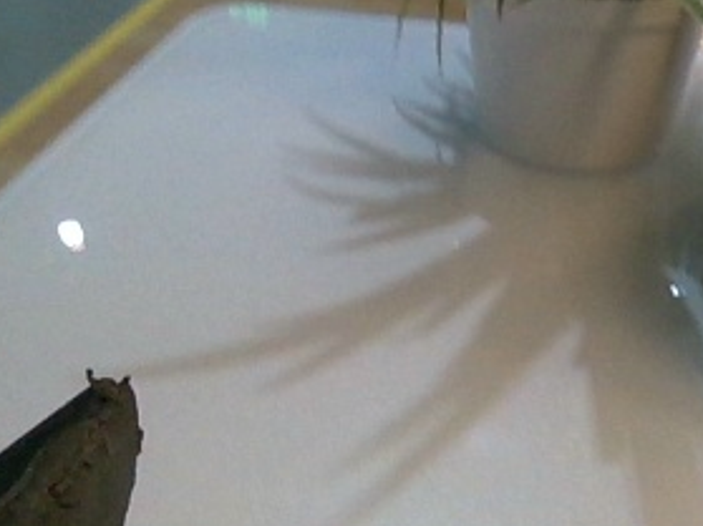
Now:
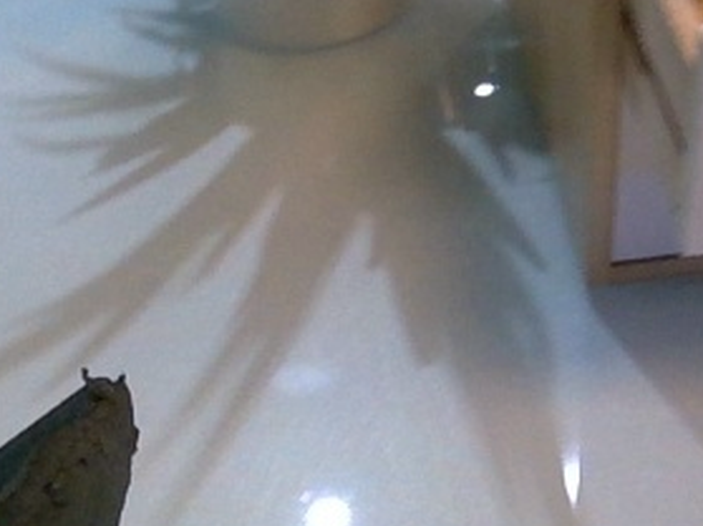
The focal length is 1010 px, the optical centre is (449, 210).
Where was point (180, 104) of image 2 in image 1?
[431, 188]
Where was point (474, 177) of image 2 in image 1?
[685, 315]
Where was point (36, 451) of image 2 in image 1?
on the gripper
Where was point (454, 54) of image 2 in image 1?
[687, 207]
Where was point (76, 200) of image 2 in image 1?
[326, 243]
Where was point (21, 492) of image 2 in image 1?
on the gripper
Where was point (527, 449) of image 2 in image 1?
out of view
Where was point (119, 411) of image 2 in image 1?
on the gripper
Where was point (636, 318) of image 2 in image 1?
out of view
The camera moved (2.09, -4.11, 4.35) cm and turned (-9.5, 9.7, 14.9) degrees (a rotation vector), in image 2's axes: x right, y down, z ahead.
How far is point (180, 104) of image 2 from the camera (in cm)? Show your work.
Match in image 1: (431, 188)
Lens distortion: small
With the camera's turn undone = (431, 188) rotated by (9.5, -9.7, -14.9) degrees = (230, 46)
Parallax in y = 46 - 104 = -58 px
Pixels from centre = 46 - 210 = -164 px
Depth = (focal length * move down - pixels from centre * move ahead) / parallax = (1010 * (-4.11) - (-164) * 4.35) / (-58) = (-4151.1 - (-713.4)) / (-58) = -3437.7 / (-58) = 59.3 cm
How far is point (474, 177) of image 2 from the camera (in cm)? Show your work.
Match in image 1: (685, 315)
Lens distortion: small
With the camera's turn undone = (685, 315) rotated by (9.5, -9.7, -14.9) degrees = (509, 107)
Parallax in y = 107 - 177 = -70 px
Pixels from centre = 107 - 210 = -103 px
Depth = (focal length * move down - pixels from centre * move ahead) / parallax = (1010 * (-4.11) - (-103) * 4.35) / (-70) = (-4151.1 - (-448.05)) / (-70) = -3703.05 / (-70) = 52.9 cm
